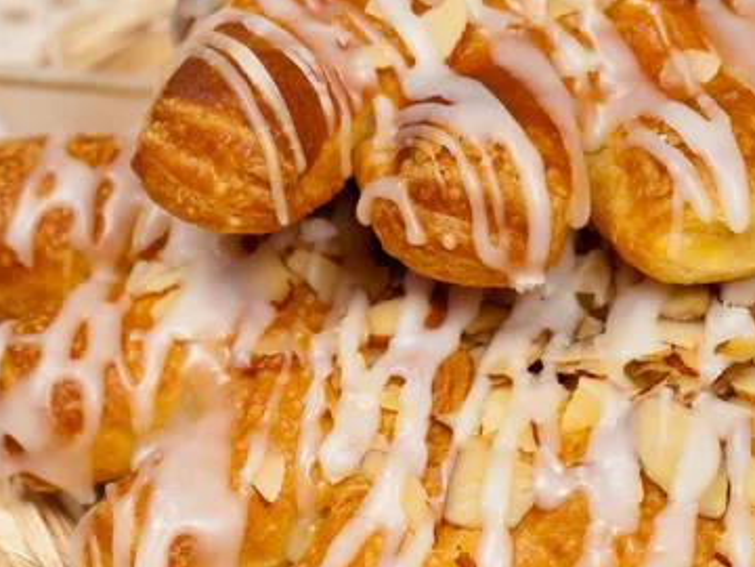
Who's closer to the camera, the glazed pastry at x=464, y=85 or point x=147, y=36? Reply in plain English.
It's the glazed pastry at x=464, y=85.
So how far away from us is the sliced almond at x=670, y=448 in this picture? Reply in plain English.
That's 0.408 m.
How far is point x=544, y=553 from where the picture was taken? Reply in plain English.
Approximately 0.408 m.
